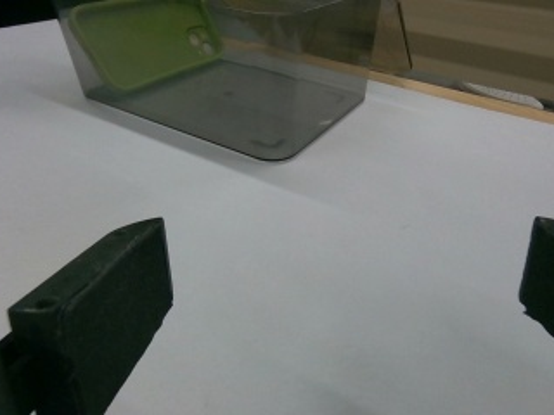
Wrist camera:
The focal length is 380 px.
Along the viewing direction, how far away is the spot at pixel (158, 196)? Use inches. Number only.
9.5
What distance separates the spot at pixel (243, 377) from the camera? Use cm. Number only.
14.8
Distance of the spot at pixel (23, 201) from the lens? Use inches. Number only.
9.3
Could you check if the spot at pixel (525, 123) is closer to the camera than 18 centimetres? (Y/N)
N
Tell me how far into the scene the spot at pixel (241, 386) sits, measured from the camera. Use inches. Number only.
5.7
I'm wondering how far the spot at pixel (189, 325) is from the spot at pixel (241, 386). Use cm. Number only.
3.7
